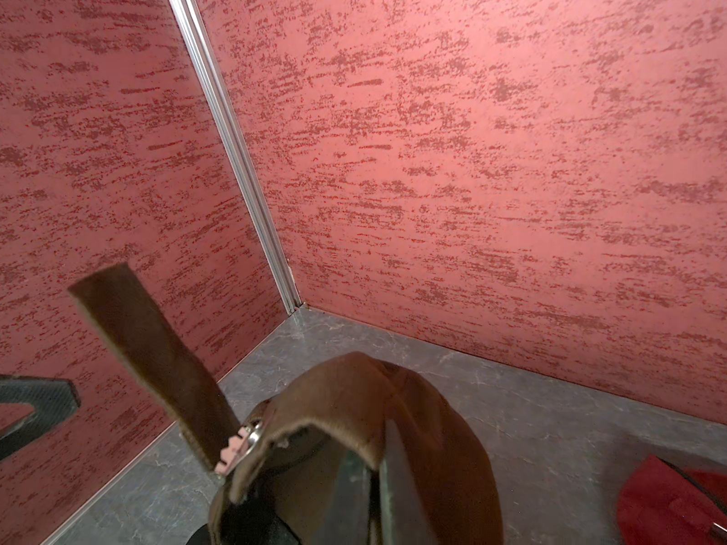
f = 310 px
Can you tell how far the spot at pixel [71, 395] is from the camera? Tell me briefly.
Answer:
Roughly 0.149 m.
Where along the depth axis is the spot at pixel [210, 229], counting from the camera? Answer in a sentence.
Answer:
That's 0.686 m.
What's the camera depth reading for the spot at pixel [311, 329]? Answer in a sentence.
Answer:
The spot at pixel [311, 329] sits about 0.771 m away.
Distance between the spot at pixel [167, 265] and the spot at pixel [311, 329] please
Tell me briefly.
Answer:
~0.332 m
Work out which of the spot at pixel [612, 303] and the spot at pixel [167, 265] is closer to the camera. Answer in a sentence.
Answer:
The spot at pixel [612, 303] is closest.
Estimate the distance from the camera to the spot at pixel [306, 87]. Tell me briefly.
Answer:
0.520 m, roughly.
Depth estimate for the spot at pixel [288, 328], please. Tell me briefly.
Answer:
Depth: 0.791 m.
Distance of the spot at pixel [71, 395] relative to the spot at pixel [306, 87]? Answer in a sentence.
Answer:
I'd say 0.510 m.
